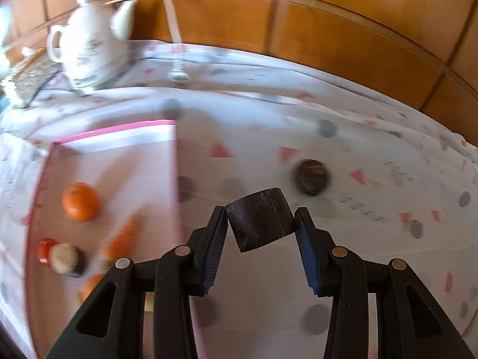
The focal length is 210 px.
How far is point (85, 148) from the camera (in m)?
0.194
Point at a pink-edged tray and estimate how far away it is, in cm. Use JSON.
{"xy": [172, 166], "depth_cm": 17.8}
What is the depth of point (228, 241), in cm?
17.6
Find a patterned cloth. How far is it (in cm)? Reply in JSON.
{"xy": [362, 209], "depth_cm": 22.5}
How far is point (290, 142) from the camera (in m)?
0.270
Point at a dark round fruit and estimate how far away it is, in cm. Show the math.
Location: (311, 171)
Edge pixels: (297, 164), (325, 190)
Apparent size = √((325 − 297)² + (190 − 164)²) = 38 px
Actual size ≈ 4.2 cm
Depth = focal length × actual size / apparent size = 210 × 4.2 / 38 = 23.2 cm
